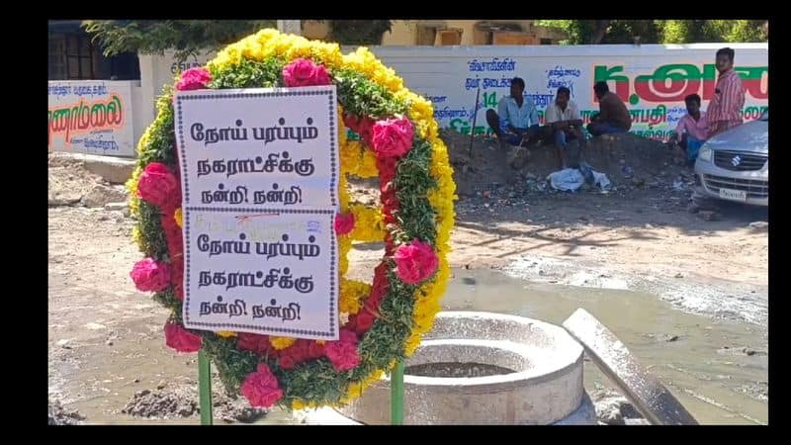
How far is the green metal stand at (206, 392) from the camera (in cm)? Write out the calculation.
Edges: (204, 352), (206, 425)
Physical span ≈ 34.5 cm
Span in the image = sqrt((206 - 204)^2 + (425 - 352)^2) = 73 px
Focal length ≈ 820 px
Distance = focal length * physical span / span in the image = 820 * 34.5 / 73 = 387.5 cm
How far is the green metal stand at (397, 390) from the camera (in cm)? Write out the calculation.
Edges: (397, 363), (397, 425)
Physical span ≈ 28.0 cm
Span in the image = 425 - 363 = 62 px
Distance = focal length * physical span / span in the image = 820 * 28.0 / 62 = 370.3 cm
